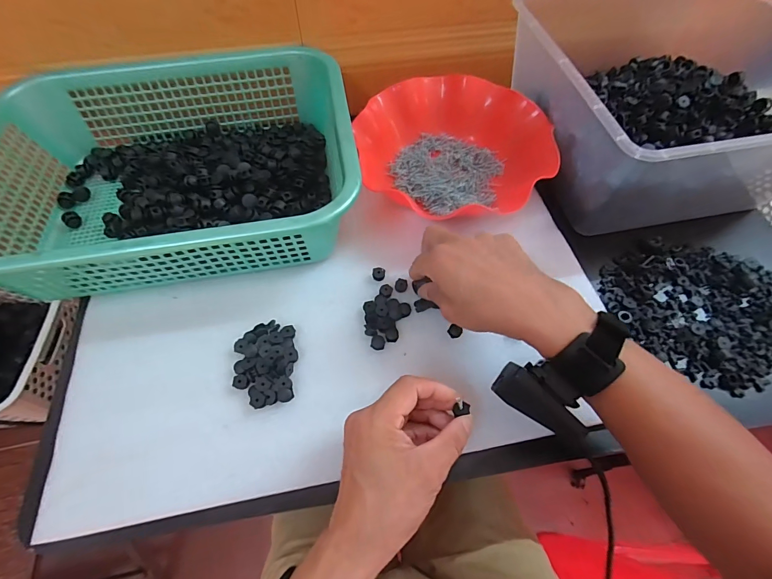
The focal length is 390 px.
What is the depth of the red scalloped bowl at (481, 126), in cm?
46.4
